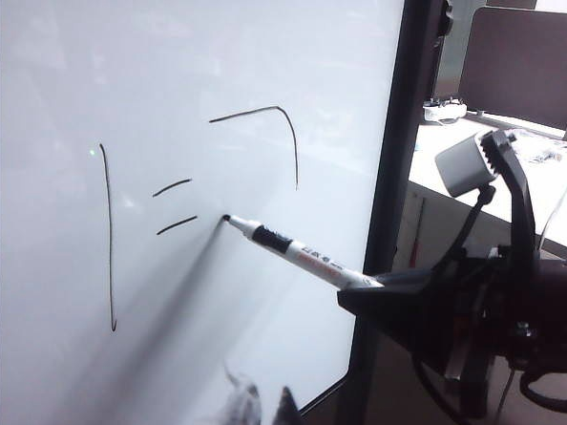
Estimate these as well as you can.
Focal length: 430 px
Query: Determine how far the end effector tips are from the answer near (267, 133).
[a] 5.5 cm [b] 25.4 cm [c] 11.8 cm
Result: b
